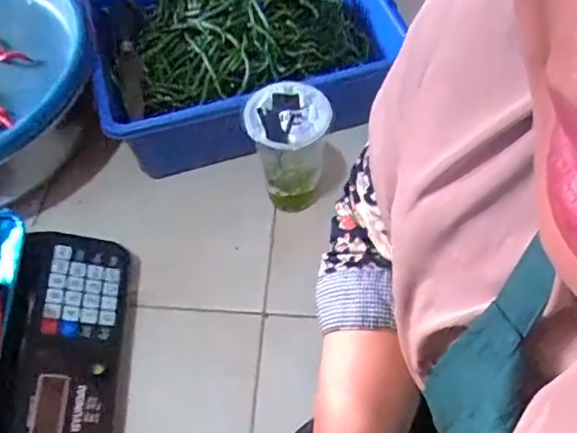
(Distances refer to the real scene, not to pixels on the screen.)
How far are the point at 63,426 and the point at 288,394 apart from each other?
0.24 metres

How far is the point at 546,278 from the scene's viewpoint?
0.22 metres

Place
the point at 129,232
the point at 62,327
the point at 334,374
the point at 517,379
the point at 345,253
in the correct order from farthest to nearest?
1. the point at 129,232
2. the point at 62,327
3. the point at 345,253
4. the point at 334,374
5. the point at 517,379

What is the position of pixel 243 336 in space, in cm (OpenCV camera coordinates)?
(-5.0, 13.5, 63.2)

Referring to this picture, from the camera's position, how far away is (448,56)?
249mm

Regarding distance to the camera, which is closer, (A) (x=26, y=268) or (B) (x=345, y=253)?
(B) (x=345, y=253)

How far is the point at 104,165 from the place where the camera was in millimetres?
736

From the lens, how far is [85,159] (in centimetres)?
70.9

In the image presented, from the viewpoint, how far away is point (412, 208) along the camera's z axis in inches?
10.69

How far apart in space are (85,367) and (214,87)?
35.4cm

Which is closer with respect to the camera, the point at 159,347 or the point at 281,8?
the point at 159,347

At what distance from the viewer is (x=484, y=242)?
0.25 m

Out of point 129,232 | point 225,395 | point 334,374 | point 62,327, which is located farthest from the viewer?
point 129,232

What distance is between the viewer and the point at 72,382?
537mm

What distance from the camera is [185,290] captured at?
25.26 inches

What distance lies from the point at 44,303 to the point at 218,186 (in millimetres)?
264

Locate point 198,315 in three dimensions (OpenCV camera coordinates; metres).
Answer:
(-0.101, 0.111, 0.629)

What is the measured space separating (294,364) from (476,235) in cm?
42.1

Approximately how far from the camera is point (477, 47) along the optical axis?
232 millimetres

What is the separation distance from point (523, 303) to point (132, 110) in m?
0.62

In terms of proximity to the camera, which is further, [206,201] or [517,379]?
[206,201]

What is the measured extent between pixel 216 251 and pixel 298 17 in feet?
1.09

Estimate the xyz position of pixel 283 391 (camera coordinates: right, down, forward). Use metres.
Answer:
(-0.005, 0.196, 0.627)
